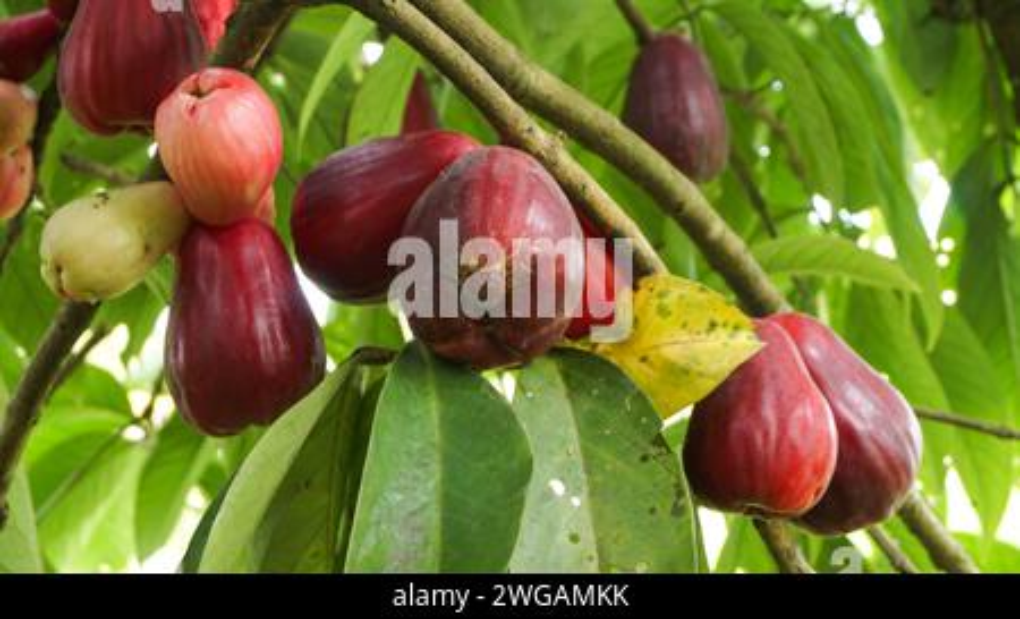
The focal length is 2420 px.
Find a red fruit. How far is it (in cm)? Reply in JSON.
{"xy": [502, 221], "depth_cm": 71.6}
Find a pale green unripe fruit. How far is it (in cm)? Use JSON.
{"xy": [112, 241], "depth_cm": 76.0}
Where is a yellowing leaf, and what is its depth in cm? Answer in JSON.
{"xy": [681, 341], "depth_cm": 75.3}
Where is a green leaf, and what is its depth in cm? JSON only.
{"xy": [440, 472], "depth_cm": 70.7}
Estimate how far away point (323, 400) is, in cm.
74.5
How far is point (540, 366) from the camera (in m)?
0.748
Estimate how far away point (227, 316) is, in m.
0.764
